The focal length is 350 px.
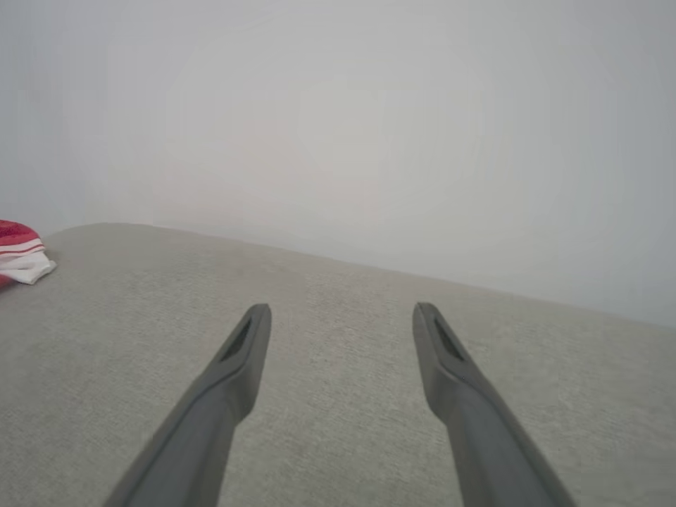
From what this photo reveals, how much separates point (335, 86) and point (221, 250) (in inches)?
10.66

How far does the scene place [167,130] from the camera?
609 millimetres

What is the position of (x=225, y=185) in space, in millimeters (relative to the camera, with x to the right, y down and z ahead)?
(-201, -120, 616)

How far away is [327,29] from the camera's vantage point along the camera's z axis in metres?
0.448

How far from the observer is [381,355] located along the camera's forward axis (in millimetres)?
282

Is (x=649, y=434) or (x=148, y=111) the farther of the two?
(x=148, y=111)

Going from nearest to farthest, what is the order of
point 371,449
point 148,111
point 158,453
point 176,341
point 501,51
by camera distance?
1. point 158,453
2. point 371,449
3. point 176,341
4. point 501,51
5. point 148,111

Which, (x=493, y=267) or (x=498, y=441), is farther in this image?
(x=493, y=267)

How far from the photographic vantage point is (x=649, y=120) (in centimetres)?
37.7

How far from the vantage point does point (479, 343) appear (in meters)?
0.295

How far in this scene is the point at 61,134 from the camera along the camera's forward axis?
709 mm

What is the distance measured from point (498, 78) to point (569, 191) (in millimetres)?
164

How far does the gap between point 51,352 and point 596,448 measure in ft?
1.330

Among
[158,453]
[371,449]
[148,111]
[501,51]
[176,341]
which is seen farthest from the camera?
[148,111]

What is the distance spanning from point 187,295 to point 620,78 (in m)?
0.517

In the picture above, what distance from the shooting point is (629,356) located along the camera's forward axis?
0.947 ft

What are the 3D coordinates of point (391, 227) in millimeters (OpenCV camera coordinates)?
(82, -40, 538)

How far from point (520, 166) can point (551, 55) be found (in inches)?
4.95

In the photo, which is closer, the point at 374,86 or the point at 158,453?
the point at 158,453

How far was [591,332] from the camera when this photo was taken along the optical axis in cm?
31.6

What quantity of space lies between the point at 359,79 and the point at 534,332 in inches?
14.46

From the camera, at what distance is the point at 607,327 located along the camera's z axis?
325mm

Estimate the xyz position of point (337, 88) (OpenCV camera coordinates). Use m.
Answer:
(-0.001, -0.226, 0.475)
